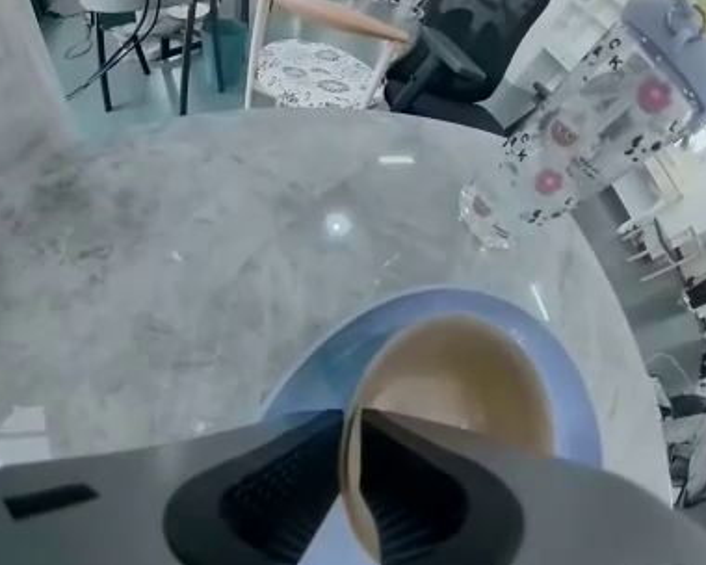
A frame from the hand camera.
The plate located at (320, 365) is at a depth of 130 mm.
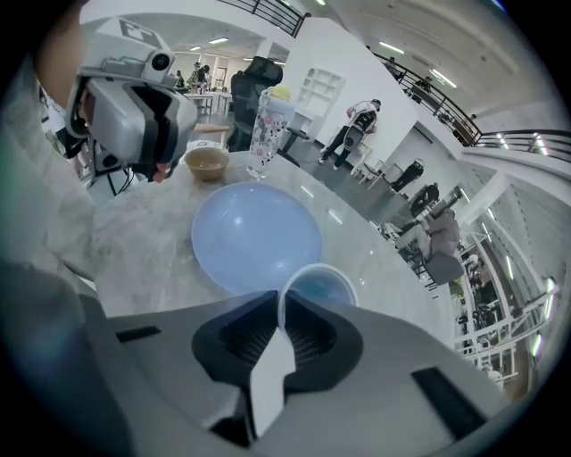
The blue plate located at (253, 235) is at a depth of 269 mm.
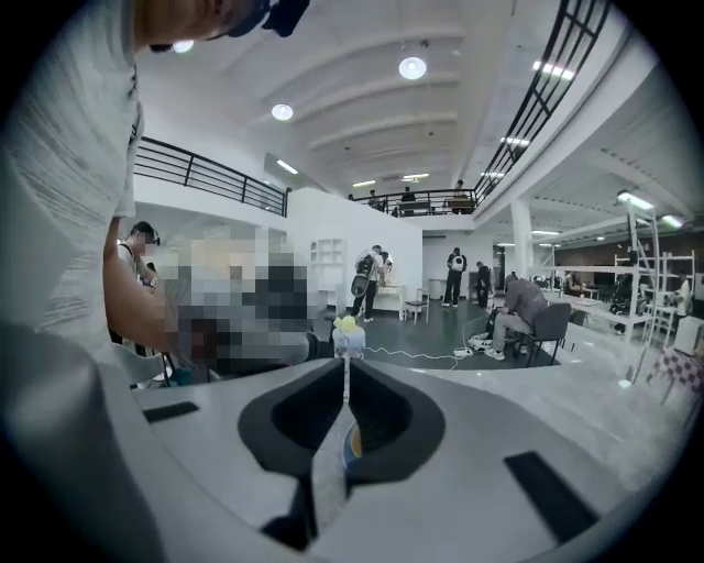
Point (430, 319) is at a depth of 3402 mm.
